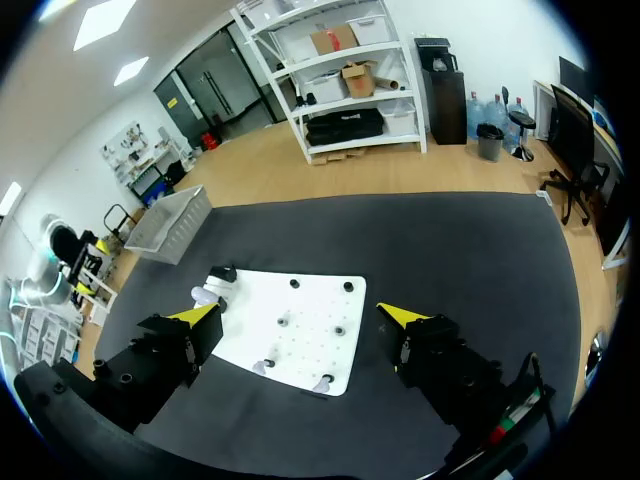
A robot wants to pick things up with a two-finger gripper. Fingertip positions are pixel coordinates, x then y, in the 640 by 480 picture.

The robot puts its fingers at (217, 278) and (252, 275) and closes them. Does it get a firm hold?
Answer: No

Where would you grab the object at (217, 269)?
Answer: [[222, 287], [228, 266]]

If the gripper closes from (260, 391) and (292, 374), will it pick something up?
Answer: No

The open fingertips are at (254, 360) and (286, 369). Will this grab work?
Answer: Yes

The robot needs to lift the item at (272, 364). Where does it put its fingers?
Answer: [[263, 349], [271, 388]]

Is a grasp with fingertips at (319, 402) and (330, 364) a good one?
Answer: Yes

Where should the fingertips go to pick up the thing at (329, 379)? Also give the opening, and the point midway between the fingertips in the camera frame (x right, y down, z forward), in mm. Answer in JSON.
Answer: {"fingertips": [[309, 380], [342, 386]], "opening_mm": 40, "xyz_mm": [22, 171, 197]}

